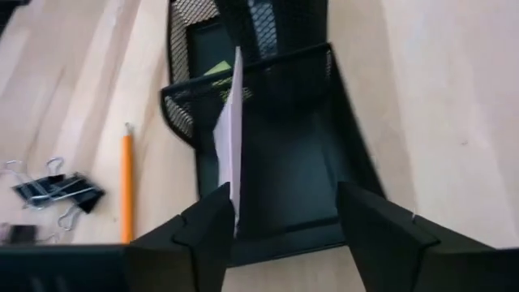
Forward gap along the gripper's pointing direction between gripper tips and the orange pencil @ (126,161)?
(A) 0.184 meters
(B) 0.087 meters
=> B
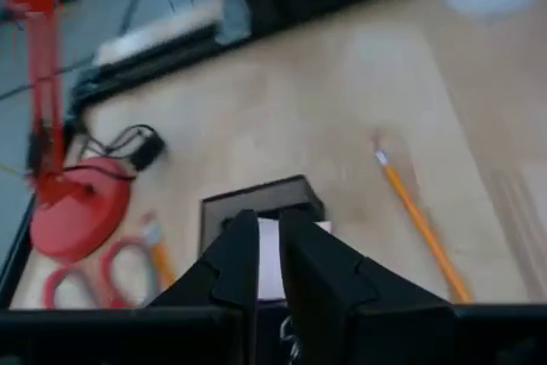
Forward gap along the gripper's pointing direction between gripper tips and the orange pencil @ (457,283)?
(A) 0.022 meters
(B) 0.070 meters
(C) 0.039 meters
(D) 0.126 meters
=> D
